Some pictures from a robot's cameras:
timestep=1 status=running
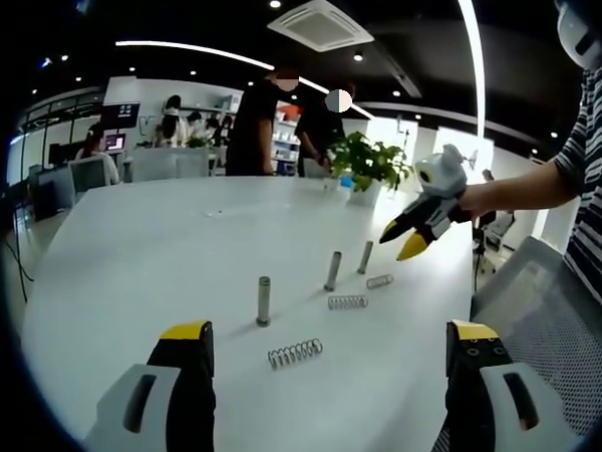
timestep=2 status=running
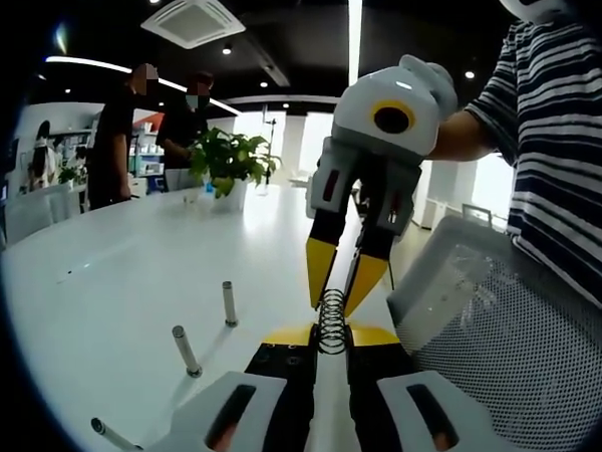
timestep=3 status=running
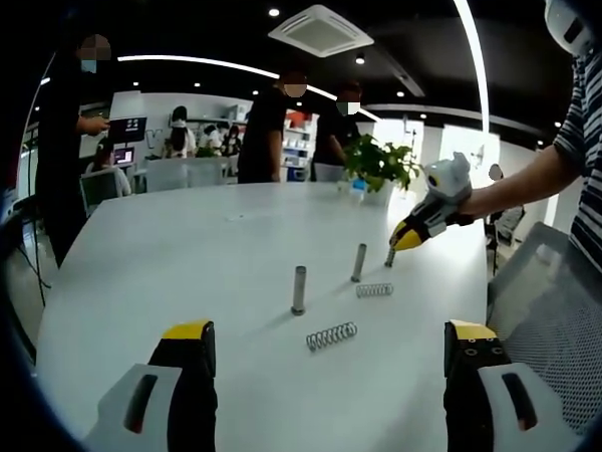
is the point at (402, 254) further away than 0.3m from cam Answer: yes
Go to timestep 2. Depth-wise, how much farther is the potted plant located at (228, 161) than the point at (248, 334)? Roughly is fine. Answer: The depth gap between the point at (248, 334) and the farther potted plant located at (228, 161) is 0.5m.
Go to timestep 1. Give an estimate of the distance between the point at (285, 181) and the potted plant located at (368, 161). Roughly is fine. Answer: A straight line from the point at (285, 181) to the potted plant located at (368, 161) would be 0.6m long.
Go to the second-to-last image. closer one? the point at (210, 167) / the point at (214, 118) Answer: The nearer to the camera, of the point at (210, 167) and the point at (214, 118), is the point at (210, 167).
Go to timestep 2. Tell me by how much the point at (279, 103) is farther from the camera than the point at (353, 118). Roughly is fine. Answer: The point at (279, 103) sits deeper in the scene than the point at (353, 118), by 4.3m.
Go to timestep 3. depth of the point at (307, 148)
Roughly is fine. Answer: The distance from the camera to the point at (307, 148) comes out to 5.5m.
